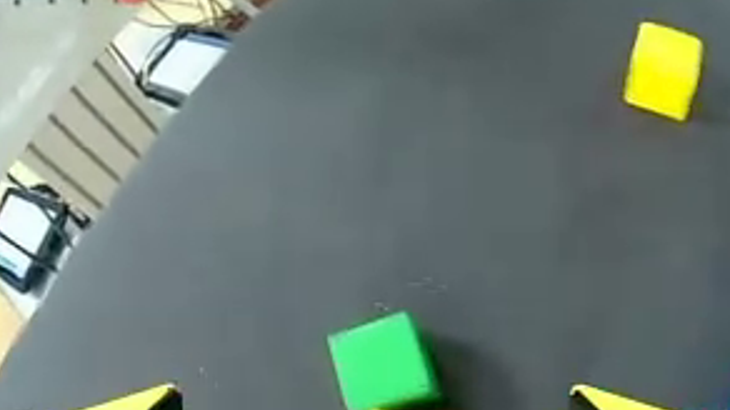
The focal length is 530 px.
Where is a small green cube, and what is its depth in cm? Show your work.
Location: (381, 358)
Edges: (339, 377), (426, 352)
Size in the image = √((426 - 339)² + (377 - 352)²) = 91 px
Physical size ≈ 3.1 cm
Distance from the camera = focal length × physical size / size in the image = 530 × 3.1 / 91 = 18.1 cm
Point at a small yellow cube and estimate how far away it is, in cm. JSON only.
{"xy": [663, 66], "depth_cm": 21.2}
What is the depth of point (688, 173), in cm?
21.7
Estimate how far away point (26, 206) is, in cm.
87.5
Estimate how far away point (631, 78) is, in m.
0.229
